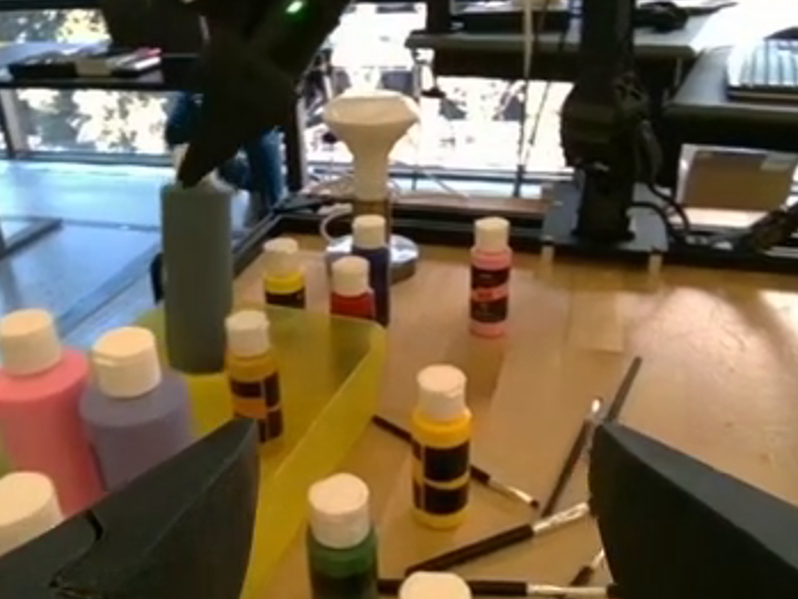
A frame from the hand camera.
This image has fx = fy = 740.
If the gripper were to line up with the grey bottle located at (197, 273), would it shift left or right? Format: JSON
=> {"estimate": "left"}
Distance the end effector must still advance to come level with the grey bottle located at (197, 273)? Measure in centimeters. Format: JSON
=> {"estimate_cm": 39.6}
